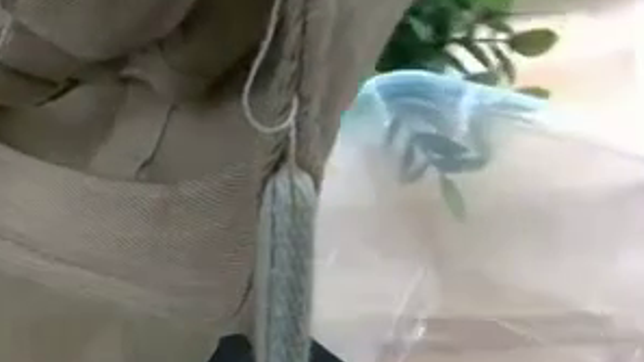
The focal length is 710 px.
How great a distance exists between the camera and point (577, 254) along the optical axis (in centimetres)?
40.5

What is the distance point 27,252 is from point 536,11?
41.4 centimetres

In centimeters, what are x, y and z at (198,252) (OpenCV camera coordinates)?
(-2.5, 1.4, 14.0)

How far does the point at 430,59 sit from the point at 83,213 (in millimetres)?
259

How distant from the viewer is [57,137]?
15.2 centimetres

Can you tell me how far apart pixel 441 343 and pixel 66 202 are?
296 millimetres

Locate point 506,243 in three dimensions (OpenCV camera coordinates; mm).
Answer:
(101, 36, 413)

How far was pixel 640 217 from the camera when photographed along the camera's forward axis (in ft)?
1.325

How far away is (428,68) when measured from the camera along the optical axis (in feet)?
1.229

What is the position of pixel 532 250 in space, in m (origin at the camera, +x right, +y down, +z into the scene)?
(0.114, 0.039, 0.409)

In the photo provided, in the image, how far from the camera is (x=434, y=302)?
41.3 centimetres

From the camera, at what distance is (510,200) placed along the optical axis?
1.358ft

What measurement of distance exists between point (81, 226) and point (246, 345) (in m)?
0.063

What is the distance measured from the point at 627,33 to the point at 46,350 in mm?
420

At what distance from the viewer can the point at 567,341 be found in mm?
390

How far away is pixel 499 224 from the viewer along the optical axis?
0.414 meters

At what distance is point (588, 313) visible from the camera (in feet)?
1.295
